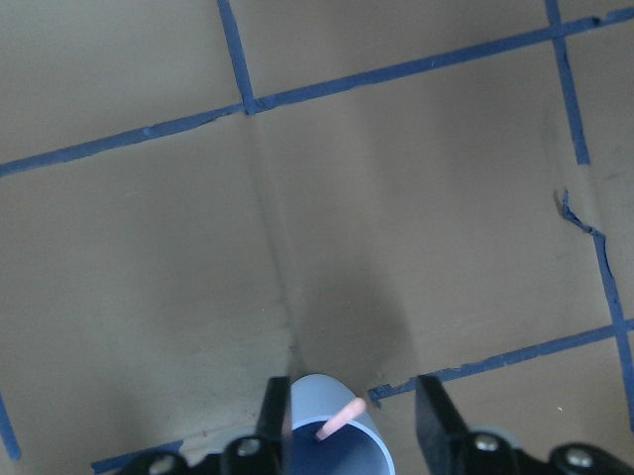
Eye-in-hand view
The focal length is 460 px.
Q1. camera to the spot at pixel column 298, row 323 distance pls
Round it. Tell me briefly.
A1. Measured from the camera, the spot at pixel column 298, row 323 is 35 centimetres away.

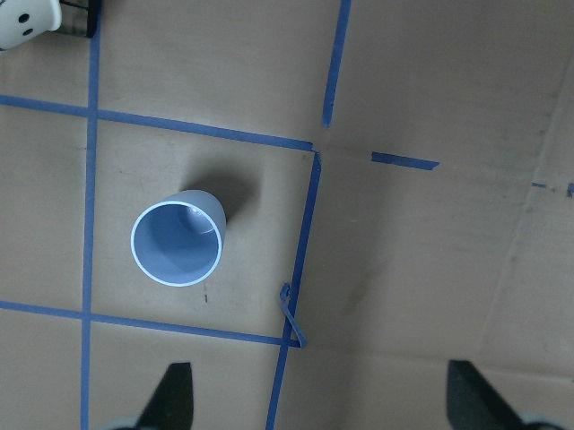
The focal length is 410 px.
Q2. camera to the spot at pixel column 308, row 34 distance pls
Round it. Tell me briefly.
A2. Measured from the camera, the spot at pixel column 308, row 34 is 41 centimetres away.

